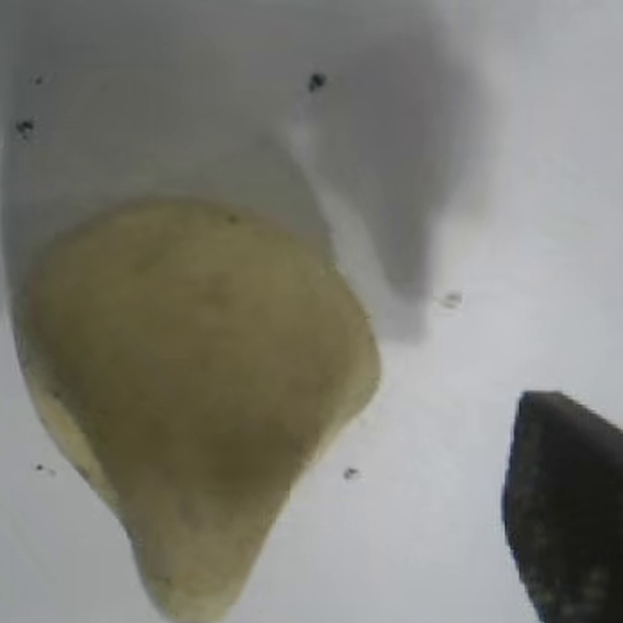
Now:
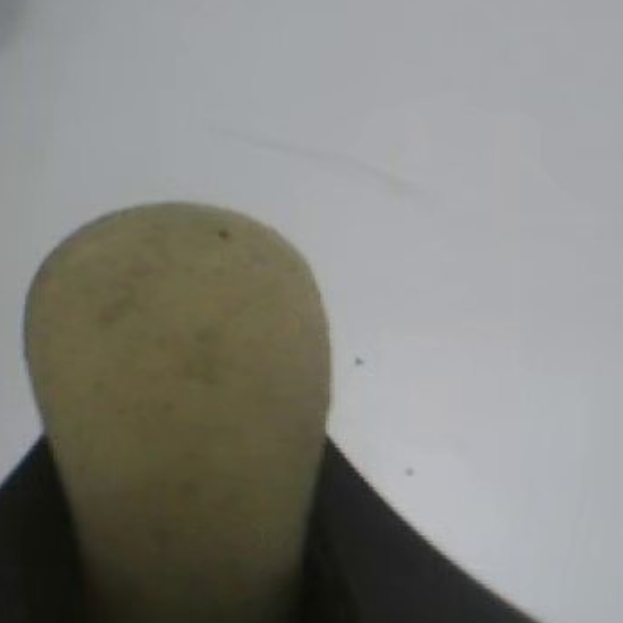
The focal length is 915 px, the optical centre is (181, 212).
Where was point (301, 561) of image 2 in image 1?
on the gripper
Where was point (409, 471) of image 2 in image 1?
[447, 311]
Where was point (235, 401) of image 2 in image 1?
moved
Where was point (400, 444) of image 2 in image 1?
[424, 263]
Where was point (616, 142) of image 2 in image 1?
out of view
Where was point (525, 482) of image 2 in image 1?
out of view
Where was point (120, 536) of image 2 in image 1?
moved
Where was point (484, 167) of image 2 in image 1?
out of view
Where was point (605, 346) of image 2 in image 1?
out of view
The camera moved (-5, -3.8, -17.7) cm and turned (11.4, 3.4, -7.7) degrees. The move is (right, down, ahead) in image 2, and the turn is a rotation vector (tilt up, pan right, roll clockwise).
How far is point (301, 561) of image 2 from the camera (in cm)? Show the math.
Match in image 1: it moves with the camera, so can't triangulate
Estimated depth ≈ 8.2 cm
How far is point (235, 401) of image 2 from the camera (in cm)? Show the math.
Match in image 1: it moved, so can't triangulate
Estimated depth ≈ 7.9 cm
